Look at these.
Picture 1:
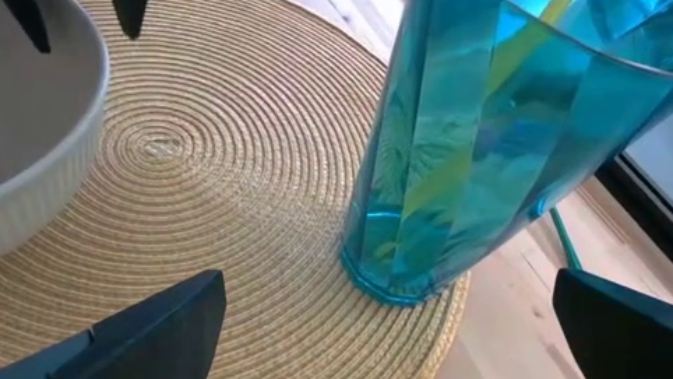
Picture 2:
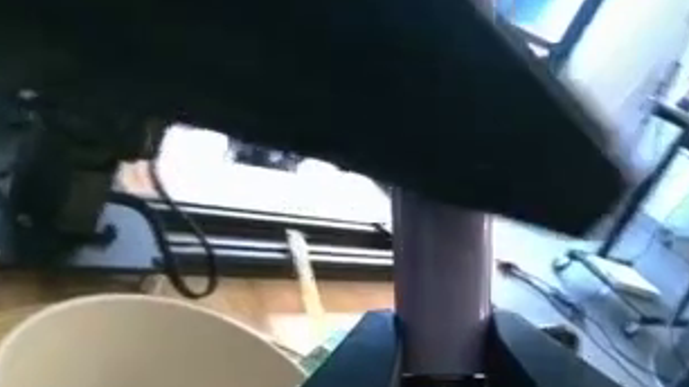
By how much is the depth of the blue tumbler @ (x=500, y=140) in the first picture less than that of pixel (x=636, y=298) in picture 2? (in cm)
350.8

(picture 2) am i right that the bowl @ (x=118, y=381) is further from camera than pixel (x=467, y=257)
yes

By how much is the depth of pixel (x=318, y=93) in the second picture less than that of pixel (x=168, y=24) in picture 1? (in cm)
23.5

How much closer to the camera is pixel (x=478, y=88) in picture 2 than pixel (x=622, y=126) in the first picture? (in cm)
3.2

